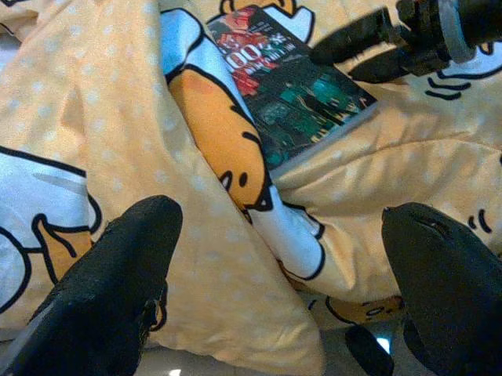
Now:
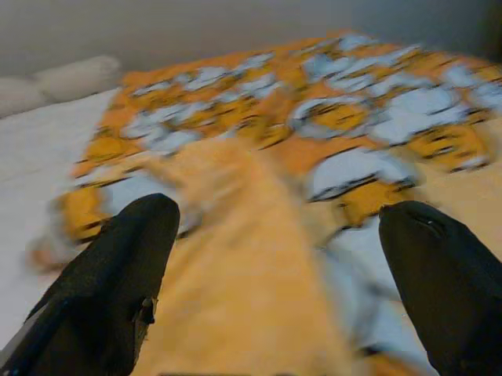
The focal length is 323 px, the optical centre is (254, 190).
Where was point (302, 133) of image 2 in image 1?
out of view
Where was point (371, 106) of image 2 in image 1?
out of view
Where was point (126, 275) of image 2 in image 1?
on the gripper
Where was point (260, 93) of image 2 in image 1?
out of view
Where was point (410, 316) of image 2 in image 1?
on the gripper
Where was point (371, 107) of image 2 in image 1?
out of view
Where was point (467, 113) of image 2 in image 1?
out of view
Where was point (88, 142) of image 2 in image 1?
out of view
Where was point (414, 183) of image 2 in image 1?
out of view
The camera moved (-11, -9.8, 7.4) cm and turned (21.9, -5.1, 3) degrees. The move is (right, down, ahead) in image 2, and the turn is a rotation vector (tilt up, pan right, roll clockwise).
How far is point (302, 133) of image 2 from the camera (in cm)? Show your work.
In image 1: out of view, so can't triangulate
Depth by eye ≈ 56.2 cm
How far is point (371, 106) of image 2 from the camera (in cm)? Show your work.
In image 1: out of view, so can't triangulate
Depth by eye ≈ 59.7 cm
